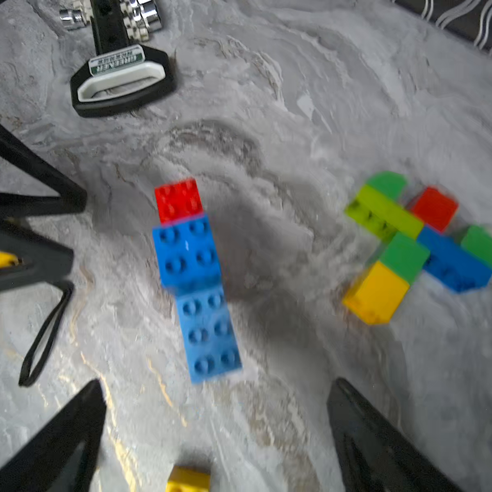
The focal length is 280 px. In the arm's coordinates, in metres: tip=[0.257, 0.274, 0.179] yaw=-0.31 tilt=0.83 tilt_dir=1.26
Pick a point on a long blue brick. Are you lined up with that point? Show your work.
Long blue brick: pixel (208, 335)
Going straight down, the gripper lands at: (219, 381)
Gap right in the picture: about -0.008 m
Gap up in the picture: about 0.024 m
Picture right, in the arm's axes = (cos(yaw), sin(yaw)) = (cos(-0.31), sin(-0.31)) = (0.952, -0.305)
Picture up, in the arm's axes = (-sin(yaw), cos(yaw)) = (0.305, 0.952)
Move = gap right * picture right + gap up * picture up = -0.008 * (0.952, -0.305) + 0.024 * (0.305, 0.952) = (0.000, 0.025) m
Target = tip + move = (0.257, 0.274) + (0.000, 0.025) = (0.257, 0.299) m
Distance to move = sqrt(0.000^2 + 0.025^2) = 0.025 m
Lined up (within 0.02 m)? 0.025 >= 0.02, so no
